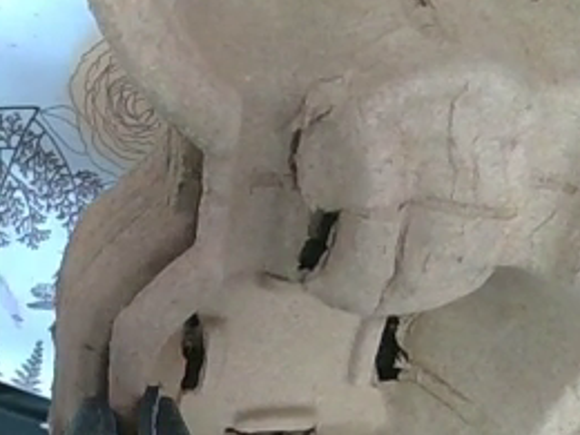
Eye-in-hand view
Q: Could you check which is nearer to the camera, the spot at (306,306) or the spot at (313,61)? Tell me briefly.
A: The spot at (313,61) sits closer.
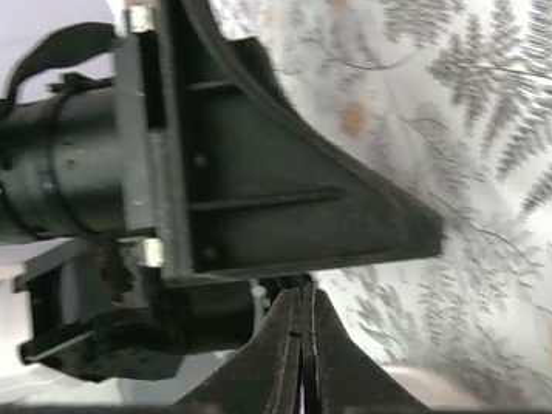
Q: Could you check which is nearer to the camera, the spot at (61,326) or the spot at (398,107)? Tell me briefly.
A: The spot at (398,107) sits closer.
